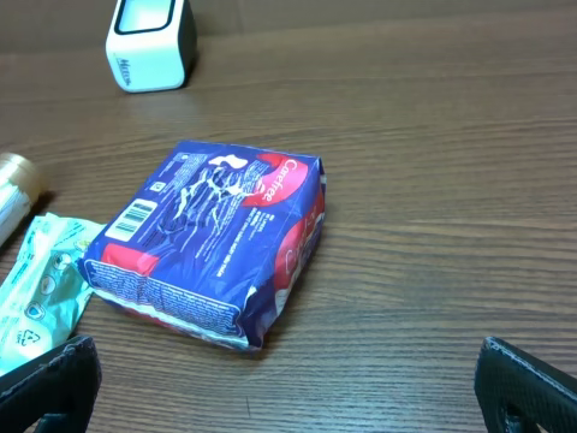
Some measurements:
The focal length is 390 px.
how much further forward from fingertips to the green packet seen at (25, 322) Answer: ~11.1 cm
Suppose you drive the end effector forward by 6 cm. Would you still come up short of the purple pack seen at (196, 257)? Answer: Yes
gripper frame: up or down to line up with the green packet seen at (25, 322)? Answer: Down
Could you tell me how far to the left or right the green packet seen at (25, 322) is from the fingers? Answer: Left by 15.6 cm
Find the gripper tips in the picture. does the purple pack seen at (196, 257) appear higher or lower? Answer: Higher
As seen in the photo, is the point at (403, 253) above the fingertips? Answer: Yes
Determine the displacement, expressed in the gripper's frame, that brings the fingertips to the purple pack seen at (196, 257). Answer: Left by 5.0 cm, then down by 4.0 cm, then forward by 11.5 cm
